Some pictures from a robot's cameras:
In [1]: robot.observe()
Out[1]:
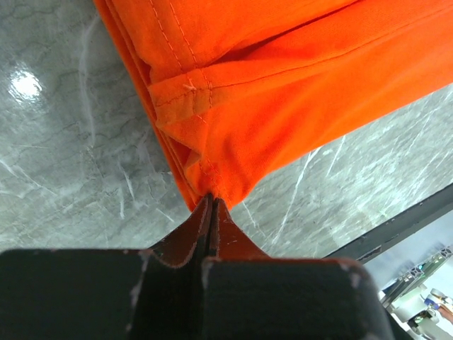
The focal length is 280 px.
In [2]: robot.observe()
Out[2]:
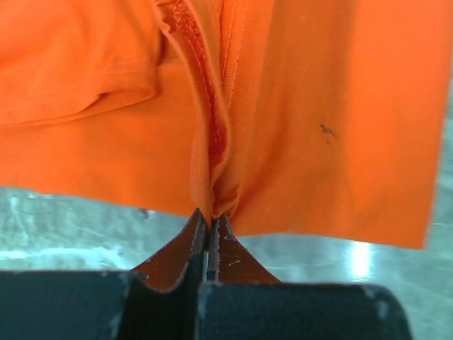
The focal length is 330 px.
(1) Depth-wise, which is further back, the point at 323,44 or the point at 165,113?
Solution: the point at 165,113
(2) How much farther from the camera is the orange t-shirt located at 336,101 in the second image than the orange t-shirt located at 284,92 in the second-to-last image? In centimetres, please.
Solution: 5.8 cm
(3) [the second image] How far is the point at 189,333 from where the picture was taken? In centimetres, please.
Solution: 5.7 cm
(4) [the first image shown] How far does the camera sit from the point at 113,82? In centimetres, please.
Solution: 10.8 cm
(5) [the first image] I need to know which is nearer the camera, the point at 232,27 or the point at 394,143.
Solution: the point at 232,27
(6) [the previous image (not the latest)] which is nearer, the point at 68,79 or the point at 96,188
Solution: the point at 68,79
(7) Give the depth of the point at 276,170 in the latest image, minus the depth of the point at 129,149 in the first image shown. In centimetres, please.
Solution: 5.7 cm
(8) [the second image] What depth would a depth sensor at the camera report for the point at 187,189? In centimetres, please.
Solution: 22.3 cm
